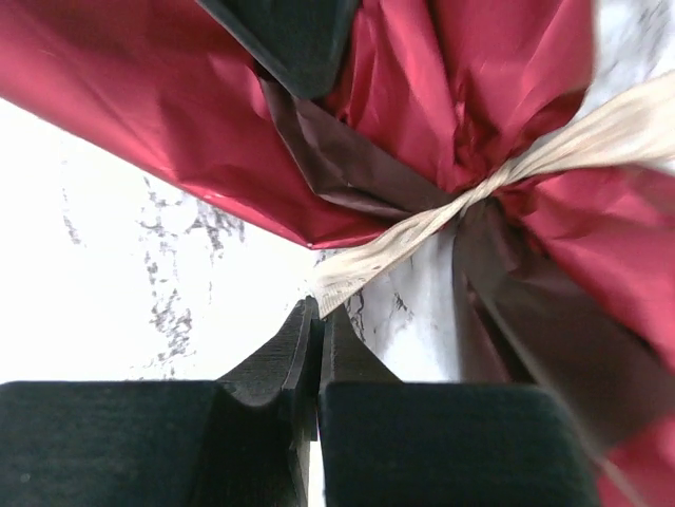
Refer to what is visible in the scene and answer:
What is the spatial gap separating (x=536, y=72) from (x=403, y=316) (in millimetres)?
97

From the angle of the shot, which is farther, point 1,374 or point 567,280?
point 1,374

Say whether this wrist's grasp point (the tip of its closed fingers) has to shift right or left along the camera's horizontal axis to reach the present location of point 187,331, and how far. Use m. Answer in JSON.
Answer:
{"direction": "left", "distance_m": 0.069}

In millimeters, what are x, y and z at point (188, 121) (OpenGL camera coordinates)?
(-50, 44, -133)

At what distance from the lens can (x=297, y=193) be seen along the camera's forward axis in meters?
0.141

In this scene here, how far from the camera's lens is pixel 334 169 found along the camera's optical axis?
136mm

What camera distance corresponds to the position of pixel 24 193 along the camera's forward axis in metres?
0.225

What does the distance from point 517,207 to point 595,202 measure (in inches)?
0.77

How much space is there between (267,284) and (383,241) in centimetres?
7.4

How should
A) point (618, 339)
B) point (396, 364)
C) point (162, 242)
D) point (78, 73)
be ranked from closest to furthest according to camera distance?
point (618, 339)
point (78, 73)
point (396, 364)
point (162, 242)

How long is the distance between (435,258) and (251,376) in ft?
0.327

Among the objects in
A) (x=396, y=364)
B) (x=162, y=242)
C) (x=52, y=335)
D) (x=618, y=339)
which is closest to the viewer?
(x=618, y=339)

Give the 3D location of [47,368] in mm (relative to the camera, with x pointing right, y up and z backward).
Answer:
(-169, -63, -236)

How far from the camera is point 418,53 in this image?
11.1 centimetres

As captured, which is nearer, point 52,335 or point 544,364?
point 544,364

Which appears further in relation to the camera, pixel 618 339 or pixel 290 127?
pixel 290 127

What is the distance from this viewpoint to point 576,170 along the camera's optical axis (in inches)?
4.43

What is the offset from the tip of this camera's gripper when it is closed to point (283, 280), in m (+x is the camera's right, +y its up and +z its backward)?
(-0.019, 0.009, -0.033)

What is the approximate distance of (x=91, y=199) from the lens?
0.210m

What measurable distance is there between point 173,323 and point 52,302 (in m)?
0.083

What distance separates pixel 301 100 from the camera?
0.441ft

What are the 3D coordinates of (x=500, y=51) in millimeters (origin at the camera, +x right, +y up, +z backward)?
(42, 54, -108)

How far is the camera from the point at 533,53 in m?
0.105

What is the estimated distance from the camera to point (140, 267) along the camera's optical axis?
8.10 inches

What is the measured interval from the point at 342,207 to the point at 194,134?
5.4cm

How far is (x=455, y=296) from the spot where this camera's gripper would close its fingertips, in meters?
0.050

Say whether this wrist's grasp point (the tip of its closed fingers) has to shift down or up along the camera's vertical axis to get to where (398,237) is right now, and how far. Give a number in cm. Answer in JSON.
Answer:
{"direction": "up", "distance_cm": 2.5}
